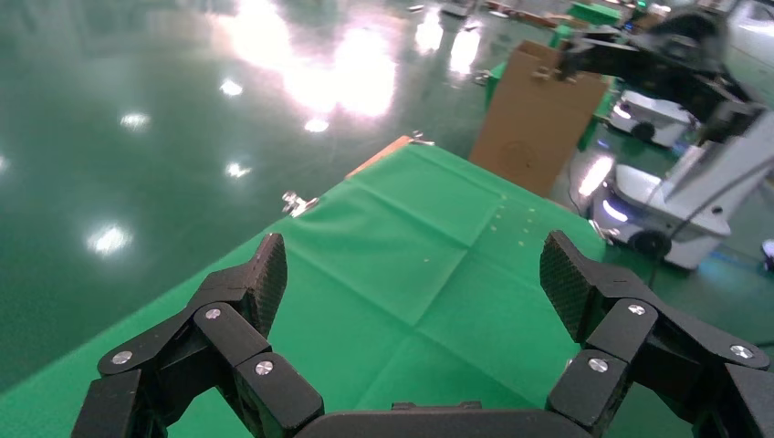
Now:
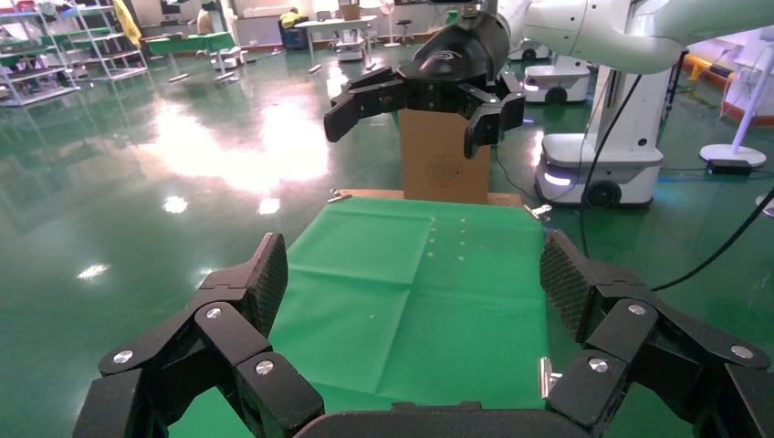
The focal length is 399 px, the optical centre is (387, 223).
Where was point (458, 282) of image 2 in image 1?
[513, 263]
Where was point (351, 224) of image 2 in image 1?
[429, 170]
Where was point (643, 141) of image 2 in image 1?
[717, 210]
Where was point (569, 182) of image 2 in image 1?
[625, 219]
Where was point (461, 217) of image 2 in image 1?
[531, 207]
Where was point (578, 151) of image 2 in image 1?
[648, 193]
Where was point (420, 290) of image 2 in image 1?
[476, 255]
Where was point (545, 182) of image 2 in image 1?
[601, 208]
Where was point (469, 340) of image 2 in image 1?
[509, 318]
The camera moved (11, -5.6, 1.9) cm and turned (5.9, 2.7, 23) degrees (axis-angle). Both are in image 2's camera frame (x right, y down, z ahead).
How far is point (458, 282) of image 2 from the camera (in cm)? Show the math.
In image 1: (513, 263)
Lens distortion: small
Corrected for the turn = (513, 263) rotated by (-5.9, -2.7, -23) degrees = (508, 254)
Disparity in x = 508 - 458 = 50 px
Pixels from centre = 508 - 387 = 121 px
Depth = (focal length · move right - pixels from centre · move ahead) / disparity = (399 · 11 - 121 · 1.9) / 50 = (4389 - 229.9) / 50 = 4159.1 / 50 = 83.2 cm
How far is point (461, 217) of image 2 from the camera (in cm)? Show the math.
In image 1: (531, 207)
Lens distortion: small
Corrected for the turn = (531, 207) rotated by (-5.9, -2.7, -23) degrees = (501, 197)
Disparity in x = 501 - 461 = 40 px
Pixels from centre = 501 - 387 = 114 px
Depth = (focal length · move right - pixels from centre · move ahead) / disparity = (399 · 11 - 114 · 1.9) / 40 = (4389 - 216.6) / 40 = 4172.4 / 40 = 104.3 cm
